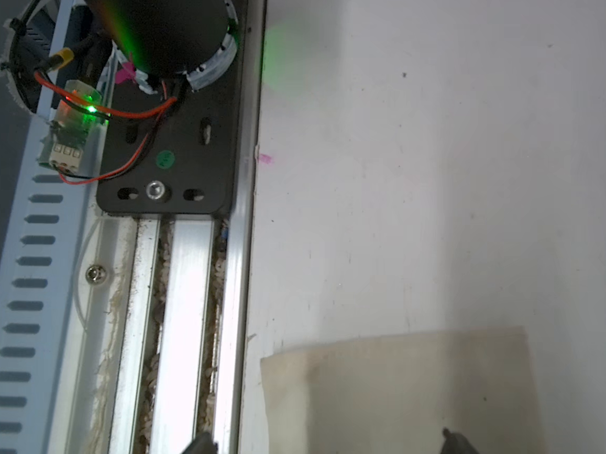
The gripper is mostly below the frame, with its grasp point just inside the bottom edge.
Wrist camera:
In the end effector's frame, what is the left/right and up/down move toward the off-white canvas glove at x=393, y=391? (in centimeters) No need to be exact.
right: 3, down: 4
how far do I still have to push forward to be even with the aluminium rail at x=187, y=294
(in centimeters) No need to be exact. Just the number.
9
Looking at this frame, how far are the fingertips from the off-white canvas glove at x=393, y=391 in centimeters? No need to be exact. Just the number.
8
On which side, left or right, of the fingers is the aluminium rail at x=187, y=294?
left
